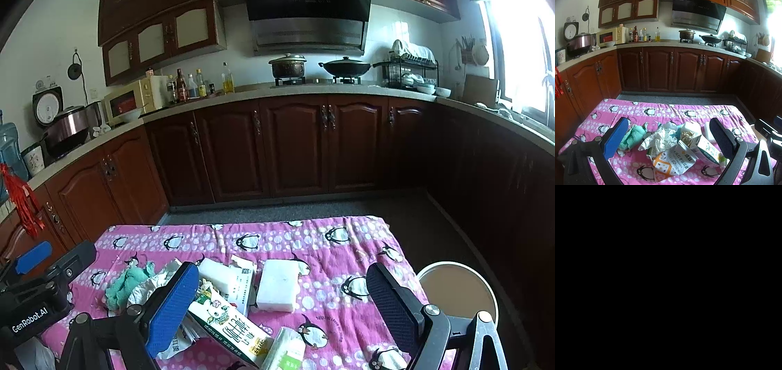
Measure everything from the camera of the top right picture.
The depth of the worktop at (654, 113) is 0.44 metres.
The difference in camera distance, the pale kitchen counter at (663, 44) minus the teal cloth at (632, 135), is 0.82 metres.
In camera coordinates, the steel range hood at (697, 15) has a depth of 1.22 metres.
From the lens, the cream microwave at (612, 37) is about 1.14 metres away.
